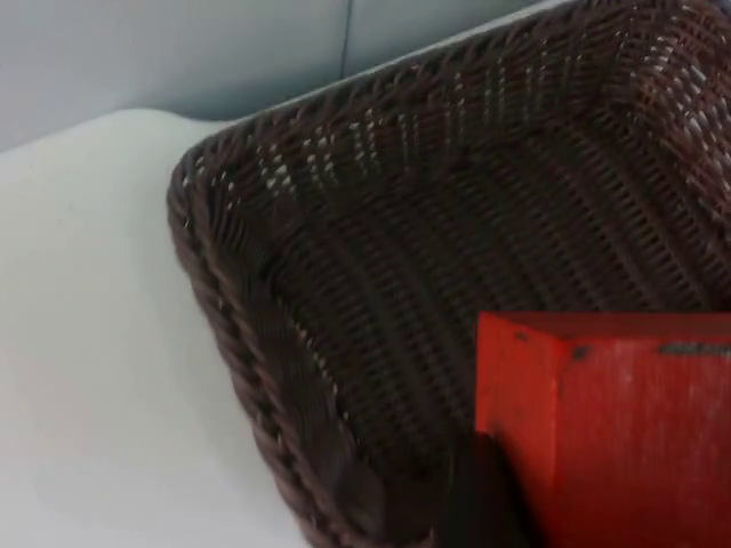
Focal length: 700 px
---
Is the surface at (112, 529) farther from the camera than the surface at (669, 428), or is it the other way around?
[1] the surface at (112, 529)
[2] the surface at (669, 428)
1
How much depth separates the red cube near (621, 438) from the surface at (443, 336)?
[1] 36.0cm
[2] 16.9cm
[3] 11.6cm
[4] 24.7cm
4
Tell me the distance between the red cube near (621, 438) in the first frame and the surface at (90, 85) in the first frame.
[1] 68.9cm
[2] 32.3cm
2
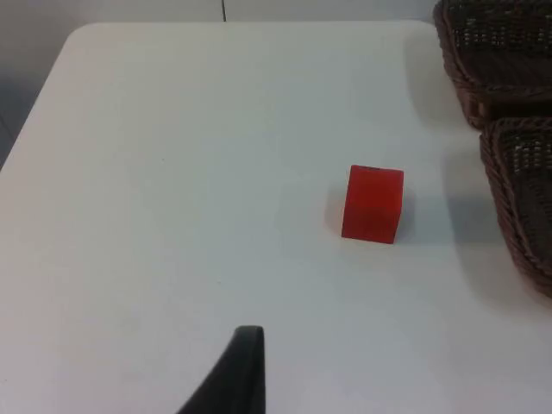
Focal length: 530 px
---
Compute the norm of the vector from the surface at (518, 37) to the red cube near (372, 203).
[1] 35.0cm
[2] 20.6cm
1
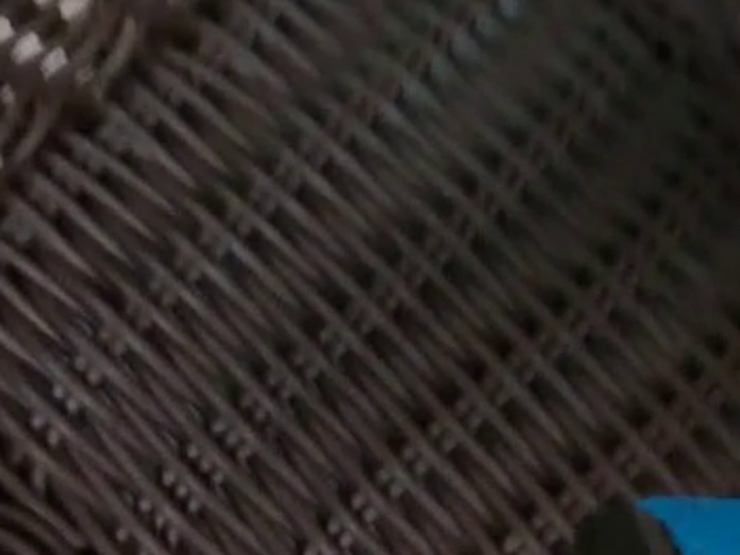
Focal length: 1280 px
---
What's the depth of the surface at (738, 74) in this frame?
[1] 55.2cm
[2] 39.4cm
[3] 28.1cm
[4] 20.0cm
4
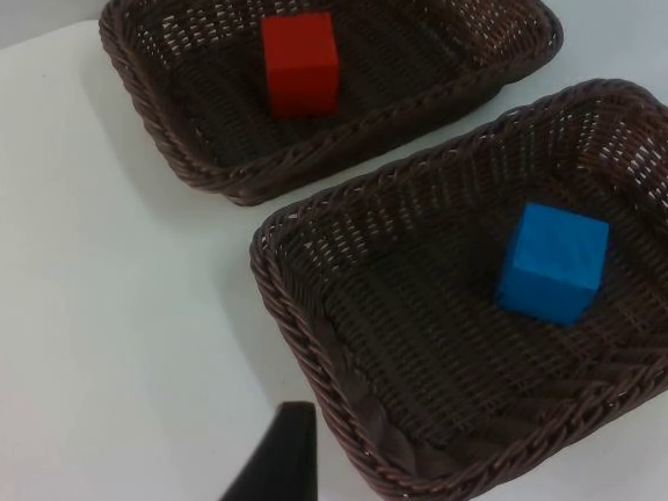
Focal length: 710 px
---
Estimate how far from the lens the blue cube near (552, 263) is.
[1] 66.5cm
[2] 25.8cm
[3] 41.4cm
3
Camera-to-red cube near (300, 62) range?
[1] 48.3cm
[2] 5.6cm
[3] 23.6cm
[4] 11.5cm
1
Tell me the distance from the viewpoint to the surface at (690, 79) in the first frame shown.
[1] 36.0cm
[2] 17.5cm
1
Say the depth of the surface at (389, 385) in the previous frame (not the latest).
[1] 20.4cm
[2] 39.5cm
1
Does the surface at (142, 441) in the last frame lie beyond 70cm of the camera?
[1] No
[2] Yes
1
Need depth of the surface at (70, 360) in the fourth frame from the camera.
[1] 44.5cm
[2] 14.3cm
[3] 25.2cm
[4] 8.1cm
1
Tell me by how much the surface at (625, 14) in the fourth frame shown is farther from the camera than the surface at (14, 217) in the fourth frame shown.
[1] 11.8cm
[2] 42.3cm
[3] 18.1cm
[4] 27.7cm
1
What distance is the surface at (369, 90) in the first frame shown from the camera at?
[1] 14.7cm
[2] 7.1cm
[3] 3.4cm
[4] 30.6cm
4
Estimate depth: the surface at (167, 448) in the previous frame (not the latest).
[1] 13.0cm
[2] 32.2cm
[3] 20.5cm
3
